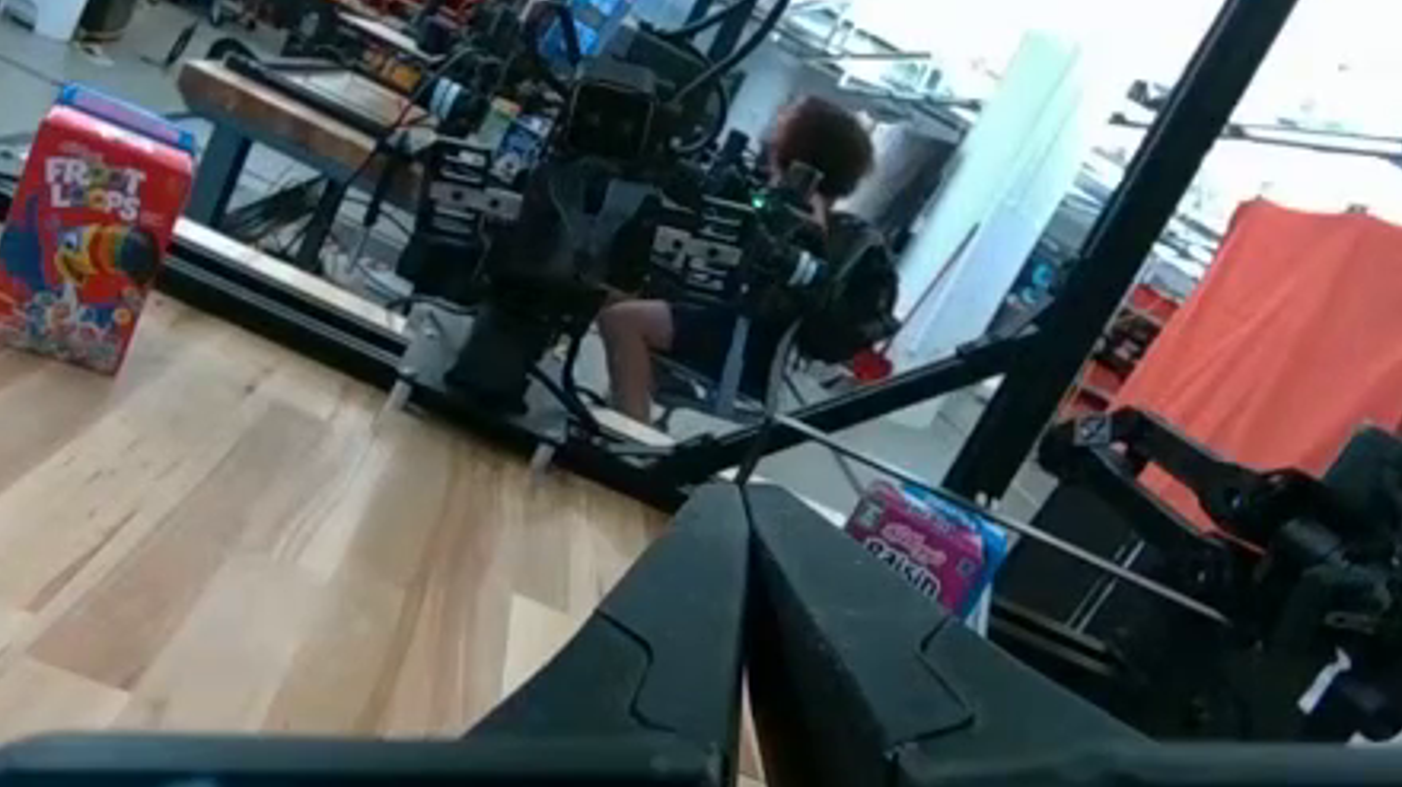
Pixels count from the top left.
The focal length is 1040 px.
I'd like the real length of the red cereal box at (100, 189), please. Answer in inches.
About 5 inches
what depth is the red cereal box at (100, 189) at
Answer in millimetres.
About 519 millimetres
